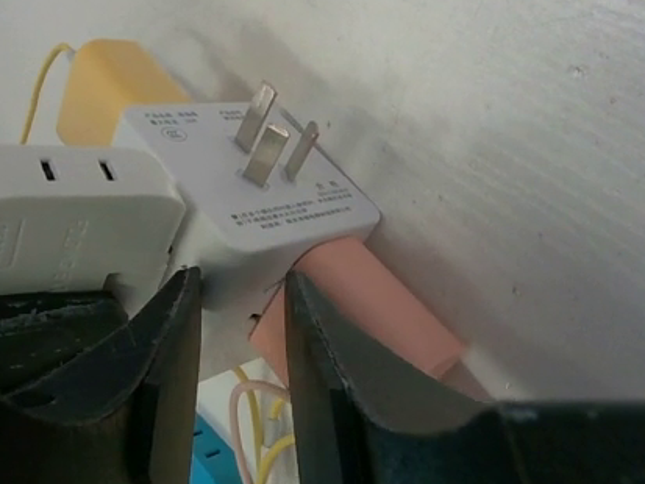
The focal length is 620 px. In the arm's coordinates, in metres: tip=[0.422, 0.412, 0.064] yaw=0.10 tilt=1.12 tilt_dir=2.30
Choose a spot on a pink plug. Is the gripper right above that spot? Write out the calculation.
Pink plug: at (363, 295)
Where the gripper would land: (244, 285)
Offset right in the image ≈ 0.015 m
Offset up in the image ≈ -0.003 m
Image right, in the arm's axes = (cos(yaw), sin(yaw)) = (cos(0.10), sin(0.10)) = (0.995, 0.100)
Image up, in the arm's axes = (-sin(yaw), cos(yaw)) = (-0.100, 0.995)
Move = offset right · image right + offset up · image up = 0.015 · (0.995, 0.100) + (-0.003) · (-0.100, 0.995) = (0.015, -0.001) m
Target = tip + move = (0.422, 0.412) + (0.015, -0.001) = (0.437, 0.411) m
Distance to move = √(0.015² + (-0.001)²) = 0.015 m
Lined up (within 0.02 m)? 0.015 < 0.02, so yes
